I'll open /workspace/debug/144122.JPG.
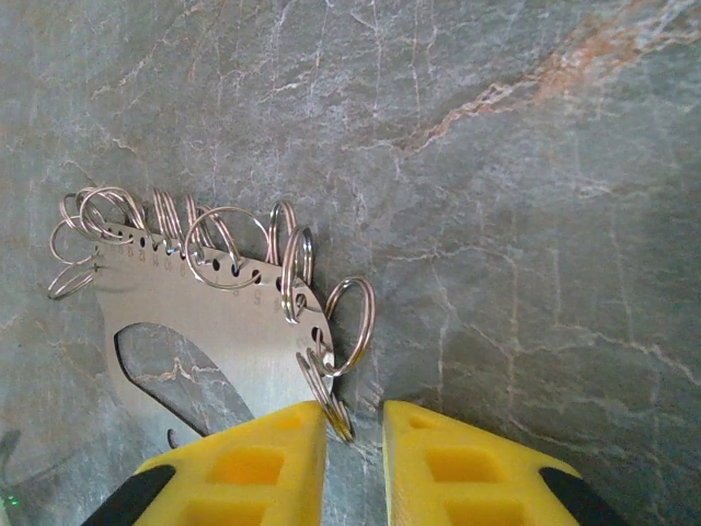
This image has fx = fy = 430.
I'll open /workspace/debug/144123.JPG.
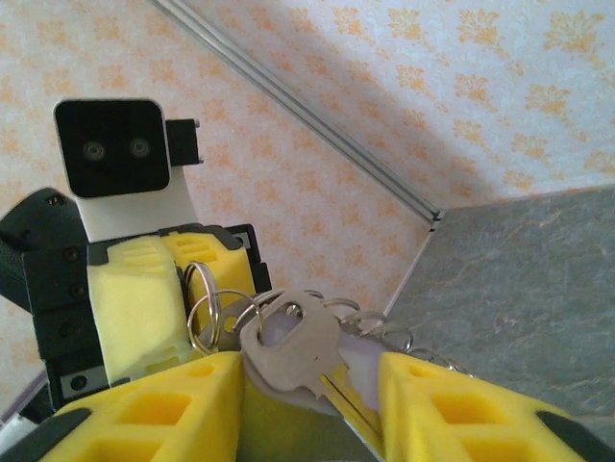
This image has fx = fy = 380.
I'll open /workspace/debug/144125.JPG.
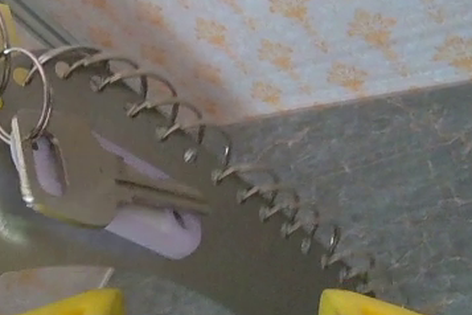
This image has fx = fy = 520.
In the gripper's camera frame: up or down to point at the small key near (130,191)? Up.
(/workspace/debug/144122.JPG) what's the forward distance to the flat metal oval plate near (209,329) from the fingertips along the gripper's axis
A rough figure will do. 5 cm.
